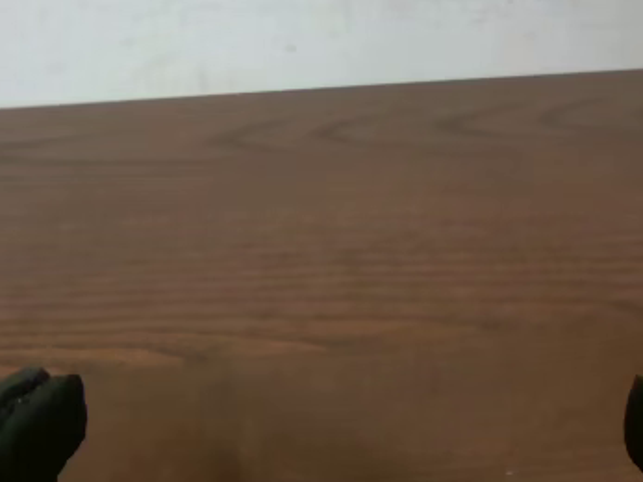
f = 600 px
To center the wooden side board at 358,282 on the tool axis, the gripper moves 0.1 cm left and 13.9 cm down.
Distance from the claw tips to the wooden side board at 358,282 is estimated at 27.1 cm.
